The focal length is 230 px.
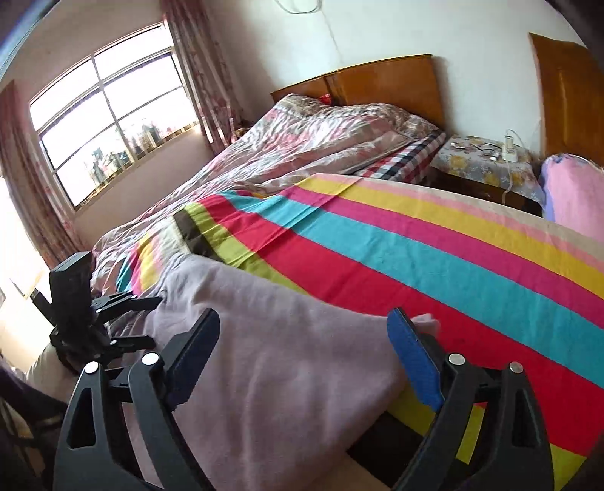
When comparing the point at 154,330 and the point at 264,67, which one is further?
the point at 264,67

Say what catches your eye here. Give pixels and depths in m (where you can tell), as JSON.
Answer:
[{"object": "pants", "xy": [282, 358], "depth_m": 0.162}, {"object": "window", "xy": [109, 110]}]

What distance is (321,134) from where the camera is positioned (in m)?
1.248

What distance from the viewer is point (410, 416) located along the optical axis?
12.8cm

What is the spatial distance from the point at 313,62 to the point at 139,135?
1.794 m

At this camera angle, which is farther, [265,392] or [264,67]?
[264,67]

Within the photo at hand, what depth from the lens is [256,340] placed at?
0.177 meters

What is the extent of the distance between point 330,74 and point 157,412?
182.9 cm

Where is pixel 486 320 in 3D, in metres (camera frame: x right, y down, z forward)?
(0.164, 0.064, 0.155)

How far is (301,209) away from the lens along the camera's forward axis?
40.5 cm

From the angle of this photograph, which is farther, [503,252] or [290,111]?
[290,111]

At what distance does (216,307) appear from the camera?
8.29 inches

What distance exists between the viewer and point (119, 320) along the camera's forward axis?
0.808 ft

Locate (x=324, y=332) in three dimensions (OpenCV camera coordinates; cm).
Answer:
(1.5, 6.2, 16.8)

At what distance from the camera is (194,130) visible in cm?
192.5

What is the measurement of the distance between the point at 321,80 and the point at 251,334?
1795 millimetres

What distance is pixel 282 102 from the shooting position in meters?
1.526

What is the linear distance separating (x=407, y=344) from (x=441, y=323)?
0.386 feet
